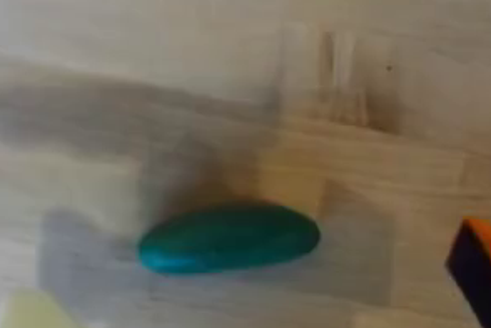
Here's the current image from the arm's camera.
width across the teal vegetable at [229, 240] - 0.033 m
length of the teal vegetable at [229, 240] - 0.090 m
